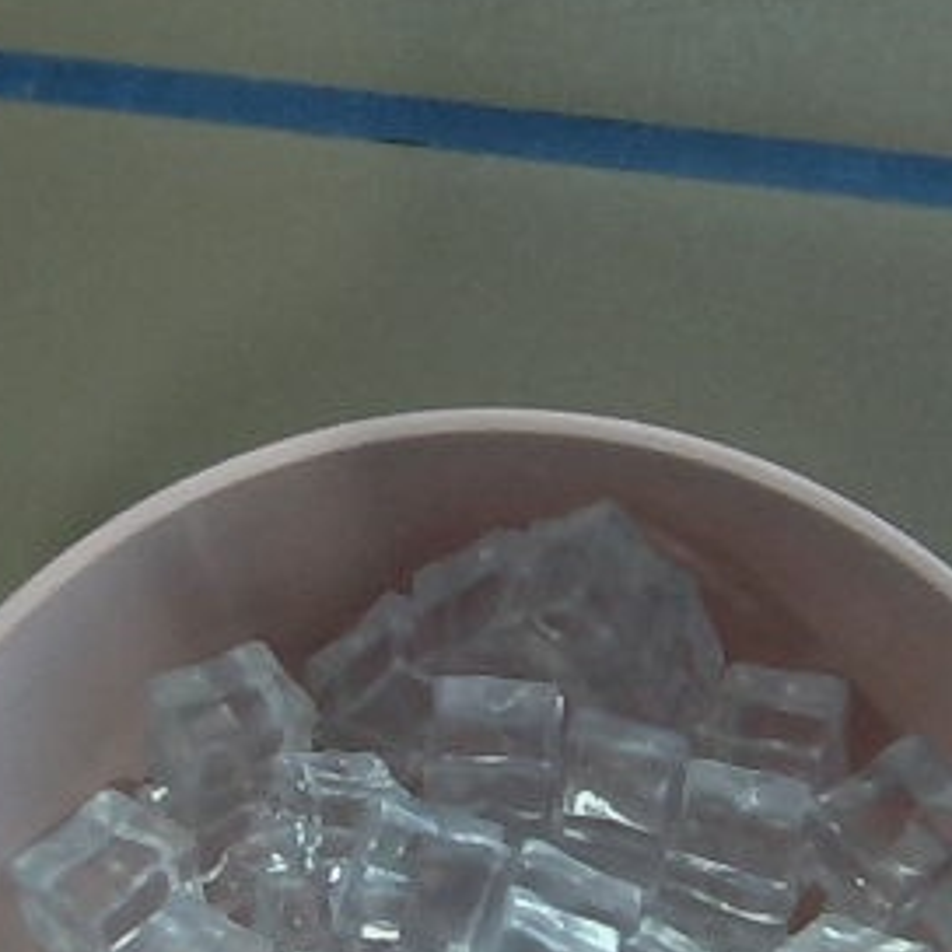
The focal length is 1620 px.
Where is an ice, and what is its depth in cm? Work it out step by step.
Position in the image: (106, 869)
Endpoints: (34, 937), (157, 813)
Apparent span = √((157 - 34)² + (937 - 813)²) = 175 px
Actual span ≈ 2.9 cm
Distance = focal length · actual span / apparent span = 1620 · 2.9 / 175 = 26.8 cm
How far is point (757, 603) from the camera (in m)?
0.270
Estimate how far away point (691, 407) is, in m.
0.327
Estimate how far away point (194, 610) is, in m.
0.266
